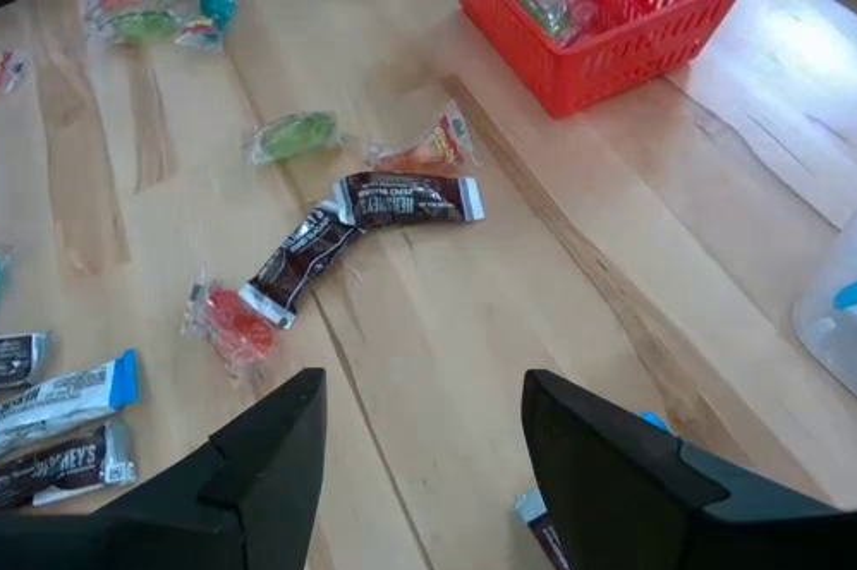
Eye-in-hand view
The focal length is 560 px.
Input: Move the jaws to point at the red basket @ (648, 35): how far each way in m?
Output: 0.113 to the right; 0.084 up
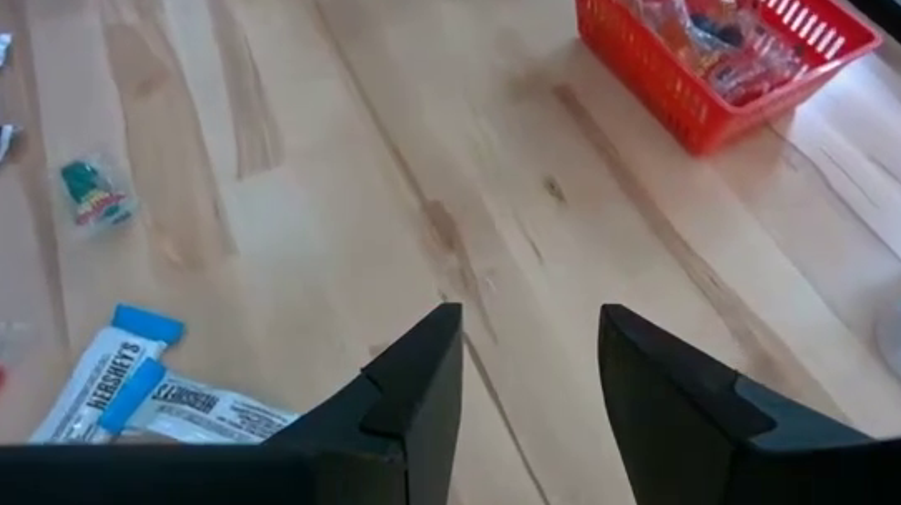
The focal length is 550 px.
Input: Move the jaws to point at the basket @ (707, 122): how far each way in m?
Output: 0.103 to the right; 0.014 up
